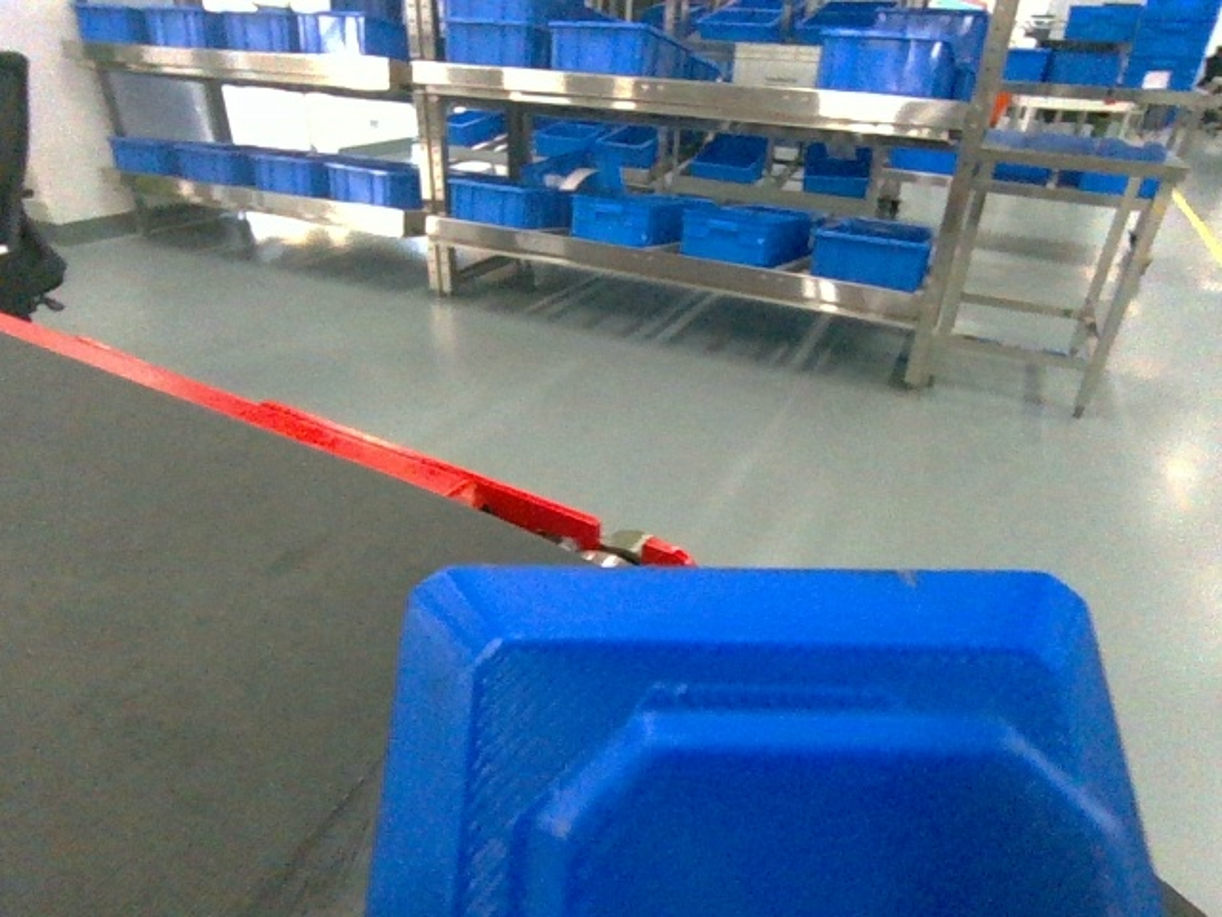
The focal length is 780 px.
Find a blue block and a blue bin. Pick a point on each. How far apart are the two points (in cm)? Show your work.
Blue block: at (711, 744), depth: about 6.2 cm
Blue bin: at (863, 62), depth: about 222.1 cm
Gap in the image plane: about 139.5 cm
Depth gap = 222.1 - 6.2 = 215.9 cm
Total distance = sqrt(gap in the image plane^2 + depth gap^2) = sqrt(139.5^2 + 215.9^2) = 257.0 cm
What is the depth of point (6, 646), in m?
0.376
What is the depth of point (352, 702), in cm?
35.8
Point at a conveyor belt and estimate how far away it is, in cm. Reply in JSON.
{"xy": [210, 574], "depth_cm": 43.2}
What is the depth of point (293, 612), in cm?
40.8
